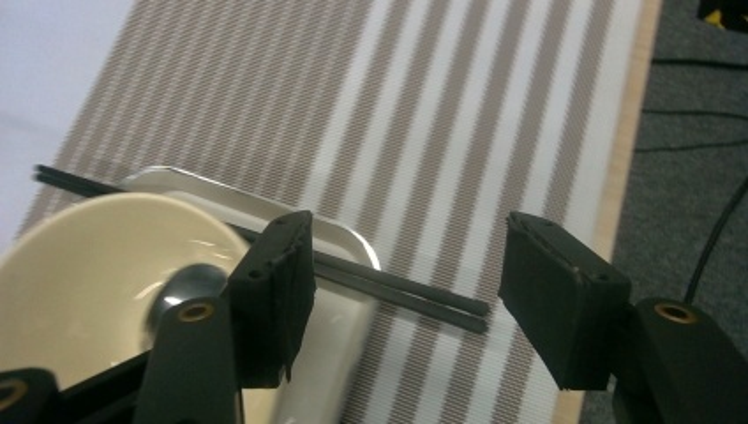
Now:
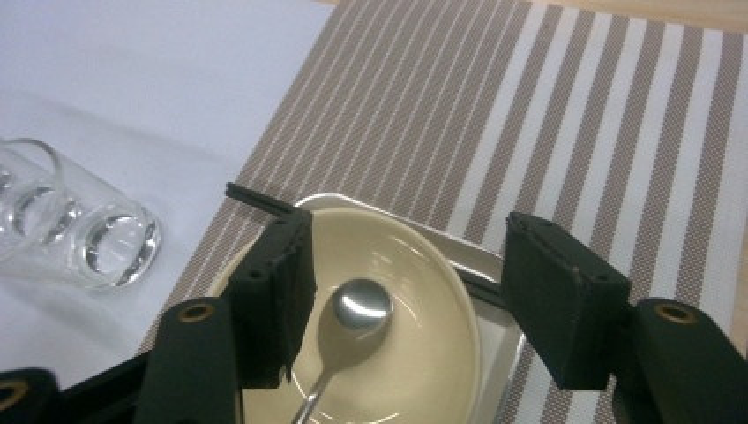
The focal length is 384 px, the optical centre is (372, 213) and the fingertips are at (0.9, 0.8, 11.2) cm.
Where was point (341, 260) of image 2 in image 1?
[177, 245]
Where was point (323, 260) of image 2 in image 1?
[158, 246]
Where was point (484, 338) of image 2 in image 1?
[331, 314]
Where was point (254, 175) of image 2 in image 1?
[79, 152]
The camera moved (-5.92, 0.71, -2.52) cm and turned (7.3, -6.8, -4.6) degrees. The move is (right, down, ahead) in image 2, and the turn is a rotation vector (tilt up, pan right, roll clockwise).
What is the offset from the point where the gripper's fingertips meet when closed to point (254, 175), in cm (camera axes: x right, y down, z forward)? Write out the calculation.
Match in image 1: (79, 152)
Lens distortion: small
With the camera's turn undone = (79, 152) rotated by (-7.3, 6.8, 4.6) degrees = (152, 185)
Disparity in x = 152 - 254 = -102 px
Pixels from centre = 152 - 372 = -220 px
Depth = (focal length * move right - pixels from centre * move ahead) / disparity = (384 * (-5.92) - (-220) * (-2.52)) / (-102) = (-2273.28 - 554.4) / (-102) = -2827.68 / (-102) = 27.7 cm
Right of the camera = (x - centre x) * depth / focal length = (254 - 372) * 27.7 / 384 = -8.5 cm
Down from the camera = (y - centre y) * depth / focal length = (175 - 213) * 27.7 / 384 = -2.7 cm
Offset = (right, down, depth) - fingertips = (-8.5, -2.7, 27.7) - (0.9, 0.8, 11.2) = (-9.4, -3.5, 16.5) cm
Would closing now pinch that exact spot? no
